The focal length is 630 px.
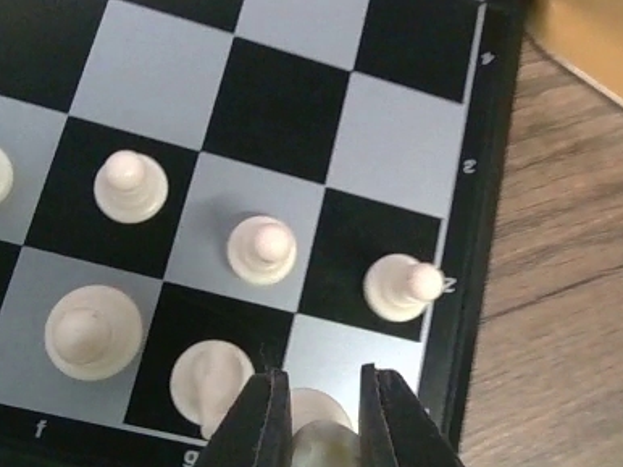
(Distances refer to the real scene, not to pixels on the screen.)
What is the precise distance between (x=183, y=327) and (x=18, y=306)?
3.6cm

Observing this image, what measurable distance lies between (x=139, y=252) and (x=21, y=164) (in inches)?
1.31

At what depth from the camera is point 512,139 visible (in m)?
0.186

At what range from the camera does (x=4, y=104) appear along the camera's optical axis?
0.144 metres

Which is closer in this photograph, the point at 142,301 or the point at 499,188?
the point at 142,301

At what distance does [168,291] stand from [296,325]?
3.0 centimetres

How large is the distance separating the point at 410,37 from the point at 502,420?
106 mm

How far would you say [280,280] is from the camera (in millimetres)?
151

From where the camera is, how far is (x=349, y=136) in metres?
0.159

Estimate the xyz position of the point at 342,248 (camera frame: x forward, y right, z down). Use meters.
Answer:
(0.155, 0.008, 0.003)

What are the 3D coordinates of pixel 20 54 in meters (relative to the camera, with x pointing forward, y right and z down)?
(0.146, -0.069, -0.042)

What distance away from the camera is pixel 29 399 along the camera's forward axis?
138 mm

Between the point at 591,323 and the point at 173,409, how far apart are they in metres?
0.119

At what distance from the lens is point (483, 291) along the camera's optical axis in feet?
0.531

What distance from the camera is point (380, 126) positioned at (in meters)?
0.161

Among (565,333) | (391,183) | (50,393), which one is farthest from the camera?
(565,333)

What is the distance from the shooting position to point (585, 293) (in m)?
0.184

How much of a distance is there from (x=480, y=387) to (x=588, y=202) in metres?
0.064

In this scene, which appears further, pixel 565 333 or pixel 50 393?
pixel 565 333

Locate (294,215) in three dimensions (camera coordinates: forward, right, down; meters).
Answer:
(0.154, -0.004, -0.004)

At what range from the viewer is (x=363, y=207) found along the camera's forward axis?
0.158m

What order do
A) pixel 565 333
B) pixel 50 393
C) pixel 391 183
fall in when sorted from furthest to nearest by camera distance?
1. pixel 565 333
2. pixel 391 183
3. pixel 50 393

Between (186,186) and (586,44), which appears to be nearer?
(186,186)
